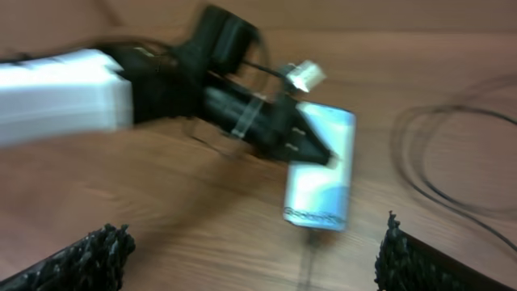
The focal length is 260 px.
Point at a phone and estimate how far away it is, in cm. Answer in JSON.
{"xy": [318, 183], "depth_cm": 33.0}
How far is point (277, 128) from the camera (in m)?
0.288
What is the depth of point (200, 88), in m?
0.281
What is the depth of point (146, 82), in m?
0.229
